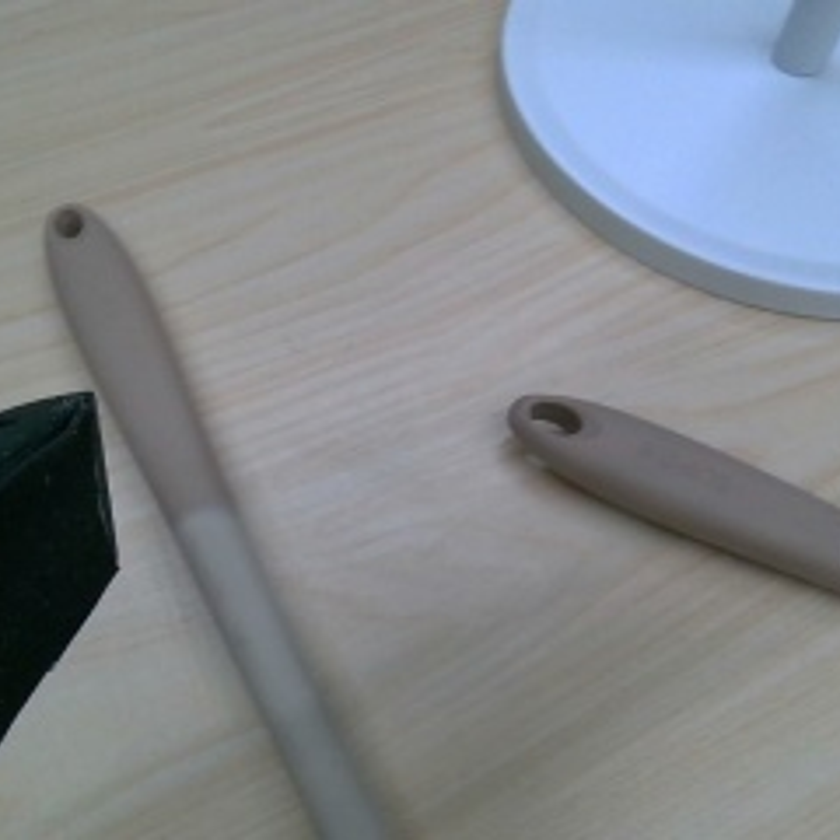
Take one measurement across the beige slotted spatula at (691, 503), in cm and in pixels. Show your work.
True size ≈ 2.2 cm
Edges: (679, 535), (713, 450)
Size in pixels = sqrt((713 - 679)^2 + (535 - 450)^2) = 92 px
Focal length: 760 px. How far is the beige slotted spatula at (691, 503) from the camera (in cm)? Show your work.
Depth = focal length * true size / size in pixels = 760 * 2.2 / 92 = 18.2 cm
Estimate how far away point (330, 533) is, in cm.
19.2
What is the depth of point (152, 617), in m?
0.18
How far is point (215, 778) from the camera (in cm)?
16.5
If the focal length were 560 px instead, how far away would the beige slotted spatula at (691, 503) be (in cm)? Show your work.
Depth = focal length * true size / size in pixels = 560 * 2.2 / 92 = 13.4 cm
